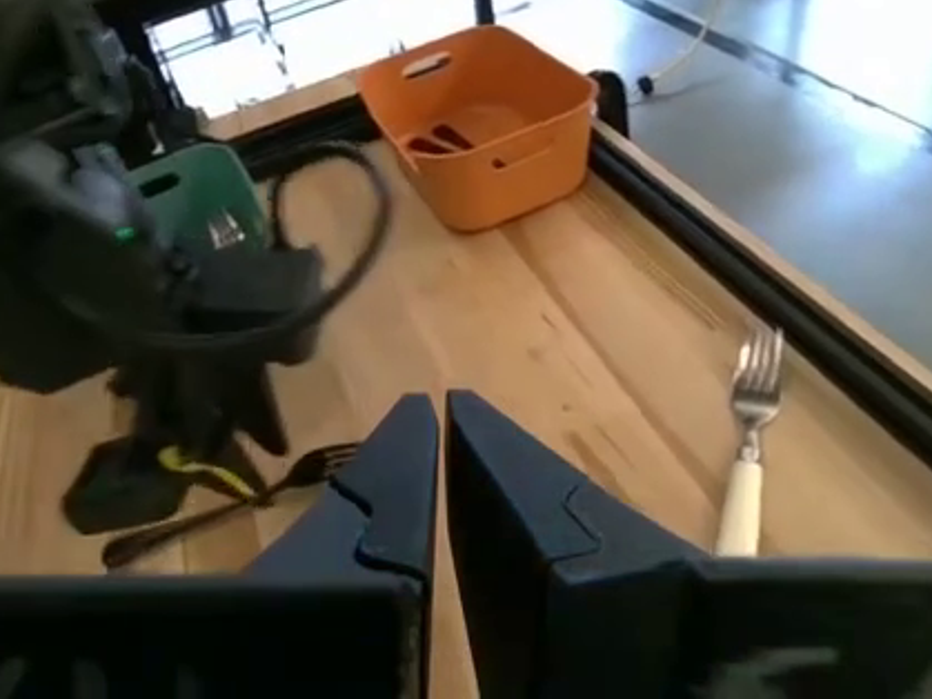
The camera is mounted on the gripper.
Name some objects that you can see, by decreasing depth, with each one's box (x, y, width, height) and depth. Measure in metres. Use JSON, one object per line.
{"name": "orange plastic basket", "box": [358, 24, 238, 208], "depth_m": 0.666}
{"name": "fork with white handle", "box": [714, 329, 69, 228], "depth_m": 0.388}

